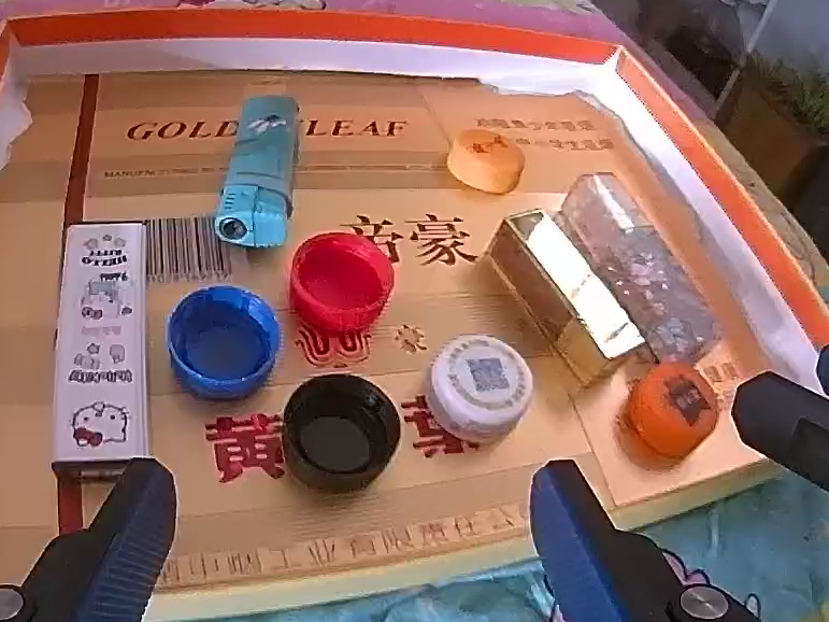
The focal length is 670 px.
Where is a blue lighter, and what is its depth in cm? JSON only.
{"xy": [253, 212], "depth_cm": 19.3}
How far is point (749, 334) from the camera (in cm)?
23.4
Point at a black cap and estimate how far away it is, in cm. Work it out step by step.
Location: (343, 425)
Opposite edges: (340, 373), (340, 491)
Apparent size = 491 - 373 = 118 px
True size ~ 3.1 cm
Distance = focal length * true size / apparent size = 670 * 3.1 / 118 = 17.6 cm
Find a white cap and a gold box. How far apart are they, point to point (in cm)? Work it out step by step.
White cap: pixel (480, 382), depth ~ 17.8 cm
Gold box: pixel (570, 304), depth ~ 19.9 cm
Difference across the image ~ 3.9 cm
Depth difference = 19.9 - 17.8 = 2.1 cm
Distance = sqrt(difference across the image**2 + depth difference**2) = sqrt(3.9**2 + 2.1**2) = 4.4 cm
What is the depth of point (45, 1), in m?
0.305
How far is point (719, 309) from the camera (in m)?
0.238
